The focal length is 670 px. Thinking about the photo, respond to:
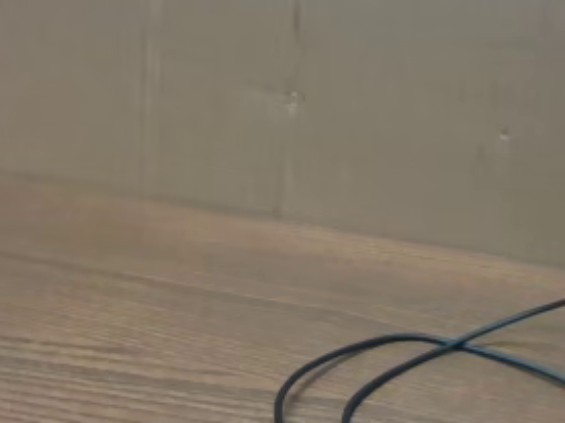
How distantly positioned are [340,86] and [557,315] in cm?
27.4

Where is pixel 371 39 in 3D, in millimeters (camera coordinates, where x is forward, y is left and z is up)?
(593, -79, 151)

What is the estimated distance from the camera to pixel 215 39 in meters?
0.63

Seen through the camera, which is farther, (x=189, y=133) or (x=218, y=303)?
(x=189, y=133)

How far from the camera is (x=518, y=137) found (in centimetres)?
58.7

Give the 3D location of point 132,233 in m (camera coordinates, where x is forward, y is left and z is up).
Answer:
(0.610, 0.137, -0.021)

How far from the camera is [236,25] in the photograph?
2.033ft

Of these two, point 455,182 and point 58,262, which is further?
point 455,182

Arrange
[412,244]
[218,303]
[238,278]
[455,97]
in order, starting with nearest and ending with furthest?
[218,303] < [238,278] < [455,97] < [412,244]

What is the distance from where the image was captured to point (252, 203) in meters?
0.67

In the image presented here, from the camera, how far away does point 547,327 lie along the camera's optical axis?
0.51 m

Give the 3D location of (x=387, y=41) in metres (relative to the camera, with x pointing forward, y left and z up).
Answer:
(0.590, -0.093, 0.149)

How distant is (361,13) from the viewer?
23.17 inches

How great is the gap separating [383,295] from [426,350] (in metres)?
0.08

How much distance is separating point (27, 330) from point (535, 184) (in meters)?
0.44

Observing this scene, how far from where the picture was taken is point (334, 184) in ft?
2.11

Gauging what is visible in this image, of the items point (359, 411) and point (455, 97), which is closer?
point (359, 411)

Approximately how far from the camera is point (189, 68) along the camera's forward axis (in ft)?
2.11

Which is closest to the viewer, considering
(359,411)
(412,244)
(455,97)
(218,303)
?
(359,411)

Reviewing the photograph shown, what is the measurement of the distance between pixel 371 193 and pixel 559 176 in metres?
0.17

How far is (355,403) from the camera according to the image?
0.40m

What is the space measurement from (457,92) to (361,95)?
0.09 meters

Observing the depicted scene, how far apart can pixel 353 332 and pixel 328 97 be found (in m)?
0.24
